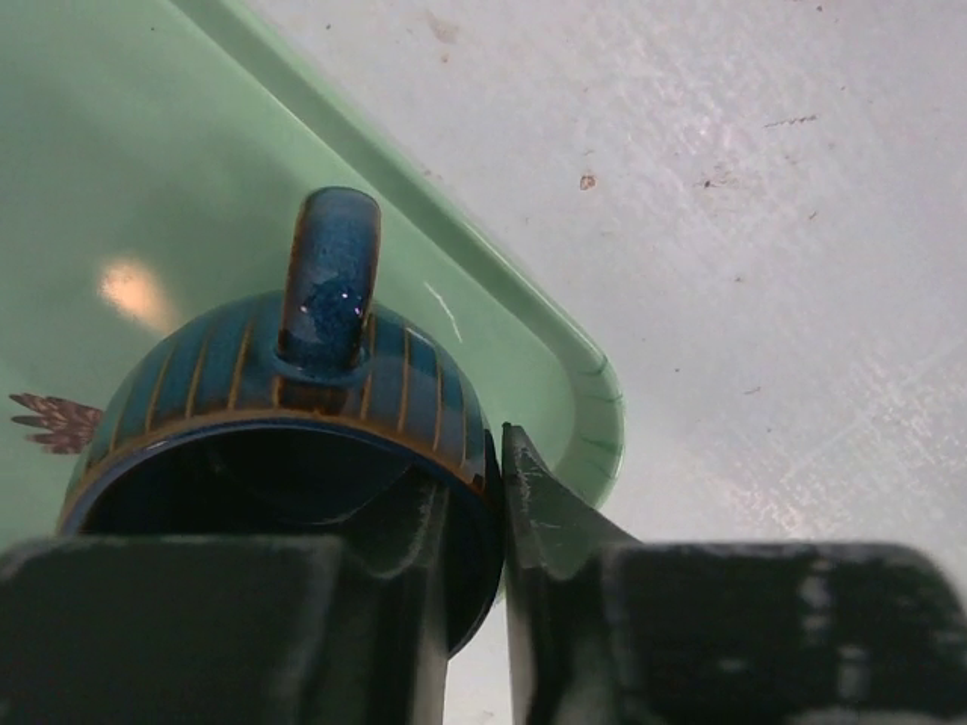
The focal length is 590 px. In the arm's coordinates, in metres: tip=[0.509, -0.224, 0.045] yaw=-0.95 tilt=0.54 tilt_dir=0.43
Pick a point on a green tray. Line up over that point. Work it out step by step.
Green tray: at (166, 132)
Spot straight below the gripper: (481, 437)
Offset right in the picture ≈ -0.070 m
Offset up in the picture ≈ 0.074 m
Picture right, in the arm's axes = (cos(yaw), sin(yaw)) = (cos(-0.95), sin(-0.95)) = (0.582, -0.813)
Picture up, in the arm's axes = (-sin(yaw), cos(yaw)) = (0.813, 0.582)
Move = offset right × picture right + offset up × picture up = -0.070 × (0.582, -0.813) + 0.074 × (0.813, 0.582) = (0.019, 0.100) m
Goal = tip + move = (0.509, -0.224) + (0.019, 0.100) = (0.528, -0.124) m
Length of the move = √(0.019² + 0.100²) = 0.102 m
Lined up to begin with (within 0.02 m)? 0.102 ≥ 0.02, so no
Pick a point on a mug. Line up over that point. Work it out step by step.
Mug: at (304, 393)
Spot straight below the gripper: (481, 437)
Offset right in the picture ≈ -0.033 m
Offset up in the picture ≈ 0.031 m
Picture right, in the arm's axes = (cos(yaw), sin(yaw)) = (cos(-0.95), sin(-0.95)) = (0.582, -0.813)
Picture up, in the arm's axes = (-sin(yaw), cos(yaw)) = (0.813, 0.582)
Move = offset right × picture right + offset up × picture up = -0.033 × (0.582, -0.813) + 0.031 × (0.813, 0.582) = (0.006, 0.045) m
Goal = tip + move = (0.509, -0.224) + (0.006, 0.045) = (0.515, -0.179) m
Length of the move = √(0.006² + 0.045²) = 0.045 m
Lined up to begin with (within 0.02 m)? 0.045 ≥ 0.02, so no
